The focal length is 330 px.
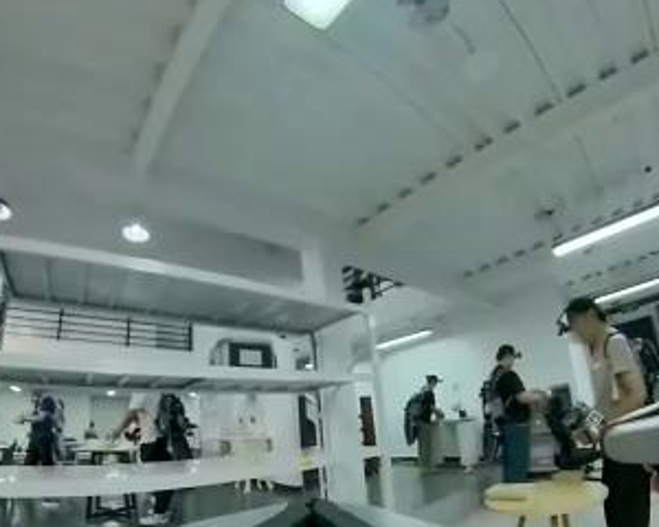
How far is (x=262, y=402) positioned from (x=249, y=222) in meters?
2.930

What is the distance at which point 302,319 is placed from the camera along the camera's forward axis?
6.731 ft

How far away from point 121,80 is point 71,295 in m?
1.156

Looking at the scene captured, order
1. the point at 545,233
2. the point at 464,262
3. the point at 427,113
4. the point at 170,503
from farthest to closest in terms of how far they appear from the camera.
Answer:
1. the point at 464,262
2. the point at 545,233
3. the point at 170,503
4. the point at 427,113

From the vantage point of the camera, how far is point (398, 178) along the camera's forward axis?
2597mm

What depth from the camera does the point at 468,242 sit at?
3.545m

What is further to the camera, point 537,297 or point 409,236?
point 537,297

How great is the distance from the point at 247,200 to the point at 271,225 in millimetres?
253

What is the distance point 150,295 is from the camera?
1.496m

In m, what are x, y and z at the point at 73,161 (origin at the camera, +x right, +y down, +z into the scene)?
(-1.526, -0.701, 1.731)

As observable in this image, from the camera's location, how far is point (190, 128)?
192.7 cm

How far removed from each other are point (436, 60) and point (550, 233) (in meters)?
2.618

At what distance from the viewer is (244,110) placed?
189.2cm

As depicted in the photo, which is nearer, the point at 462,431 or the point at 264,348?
the point at 264,348

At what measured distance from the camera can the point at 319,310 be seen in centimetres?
193.0

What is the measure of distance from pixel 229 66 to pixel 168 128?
556mm

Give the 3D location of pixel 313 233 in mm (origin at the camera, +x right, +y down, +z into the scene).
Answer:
(-132, -246, 2761)

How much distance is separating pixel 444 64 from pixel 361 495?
2.687m

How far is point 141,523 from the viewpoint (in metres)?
2.129

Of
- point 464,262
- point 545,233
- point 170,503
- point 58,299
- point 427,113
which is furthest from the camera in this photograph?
point 464,262

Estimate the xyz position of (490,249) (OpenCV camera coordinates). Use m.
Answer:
(1.831, -0.209, 3.701)

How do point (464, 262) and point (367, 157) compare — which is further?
point (464, 262)

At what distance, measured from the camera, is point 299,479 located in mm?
3621
